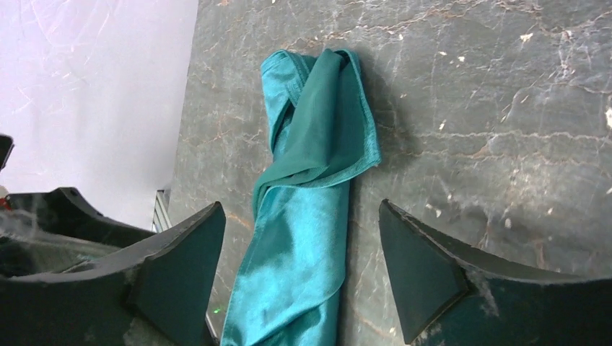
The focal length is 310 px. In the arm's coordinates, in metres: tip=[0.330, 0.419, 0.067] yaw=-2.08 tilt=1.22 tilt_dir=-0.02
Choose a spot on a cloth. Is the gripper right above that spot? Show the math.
Cloth: pixel (324, 142)
Going straight down, the gripper lands at: (379, 207)
Gap right in the picture ≈ -0.003 m
Gap up in the picture ≈ 0.035 m
Picture right, in the arm's axes = (cos(yaw), sin(yaw)) = (cos(-2.08), sin(-2.08)) = (-0.487, -0.873)
Picture up, in the arm's axes = (-sin(yaw), cos(yaw)) = (0.873, -0.487)
Move = gap right × picture right + gap up × picture up = -0.003 × (-0.487, -0.873) + 0.035 × (0.873, -0.487) = (0.032, -0.014) m
Goal = tip + move = (0.330, 0.419) + (0.032, -0.014) = (0.362, 0.405) m
Length of the move = √(0.032² + (-0.014)²) = 0.035 m
Lined up (within 0.02 m)? 0.035 ≥ 0.02, so no
